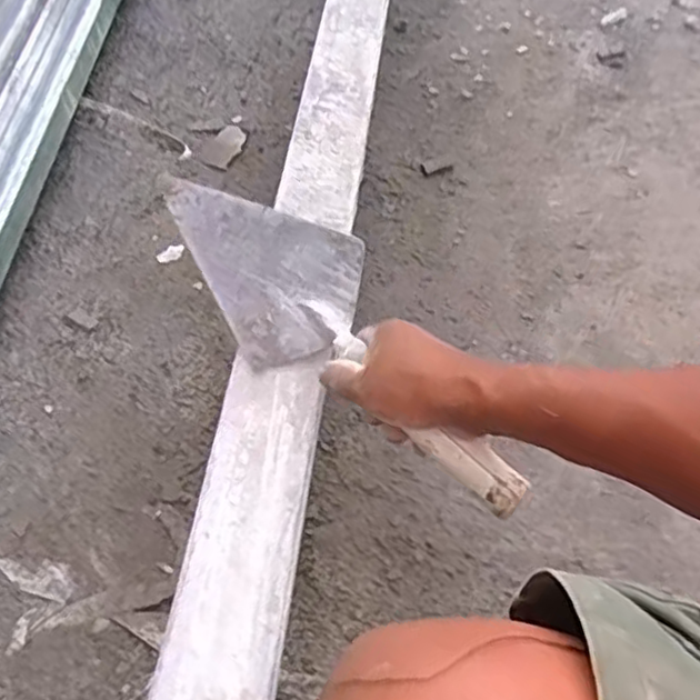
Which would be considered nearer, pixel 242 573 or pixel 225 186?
pixel 242 573

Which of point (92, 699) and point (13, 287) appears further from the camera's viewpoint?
point (13, 287)

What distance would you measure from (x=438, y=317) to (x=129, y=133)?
529 mm

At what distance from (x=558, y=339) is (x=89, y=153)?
0.682 m

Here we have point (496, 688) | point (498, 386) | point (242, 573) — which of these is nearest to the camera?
point (496, 688)

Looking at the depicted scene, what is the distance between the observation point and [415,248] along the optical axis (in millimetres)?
951

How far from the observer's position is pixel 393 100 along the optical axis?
1092 mm

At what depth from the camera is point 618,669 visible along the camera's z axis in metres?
0.262

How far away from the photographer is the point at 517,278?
36.13 inches

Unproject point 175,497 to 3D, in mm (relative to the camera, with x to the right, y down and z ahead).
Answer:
(-180, 151, 756)

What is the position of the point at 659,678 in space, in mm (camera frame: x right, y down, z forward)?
(111, 118, 264)

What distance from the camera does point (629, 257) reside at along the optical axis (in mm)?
932

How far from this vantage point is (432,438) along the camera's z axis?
1.665 ft

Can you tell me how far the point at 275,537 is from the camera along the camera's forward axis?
1.698 ft

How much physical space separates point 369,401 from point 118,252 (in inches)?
21.97

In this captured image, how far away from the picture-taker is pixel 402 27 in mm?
1196

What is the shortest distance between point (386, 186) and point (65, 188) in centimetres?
43.3

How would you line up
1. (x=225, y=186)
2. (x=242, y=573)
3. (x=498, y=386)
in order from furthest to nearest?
(x=225, y=186) > (x=242, y=573) > (x=498, y=386)

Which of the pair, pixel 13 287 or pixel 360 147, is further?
pixel 13 287

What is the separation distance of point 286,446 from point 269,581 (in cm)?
10.5

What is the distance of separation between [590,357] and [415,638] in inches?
24.58

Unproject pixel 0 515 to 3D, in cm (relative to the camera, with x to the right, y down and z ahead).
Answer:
(-34.4, 16.2, 72.4)

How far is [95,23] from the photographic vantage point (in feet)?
3.397
